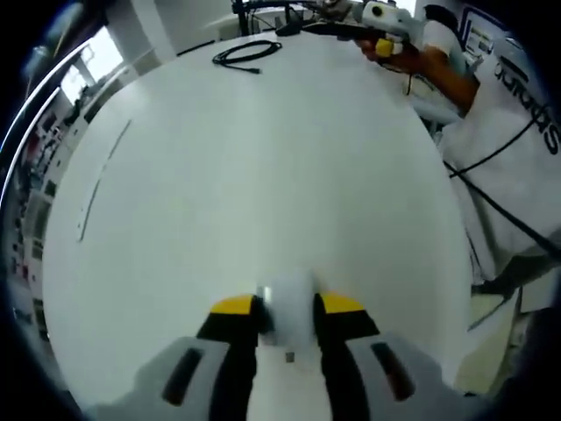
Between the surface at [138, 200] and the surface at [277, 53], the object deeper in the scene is the surface at [277, 53].
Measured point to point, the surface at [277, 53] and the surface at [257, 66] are 90 mm apart.
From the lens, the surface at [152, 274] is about 149 mm away.
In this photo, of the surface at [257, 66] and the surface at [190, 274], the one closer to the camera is the surface at [190, 274].
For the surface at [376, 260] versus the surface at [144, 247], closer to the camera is the surface at [376, 260].
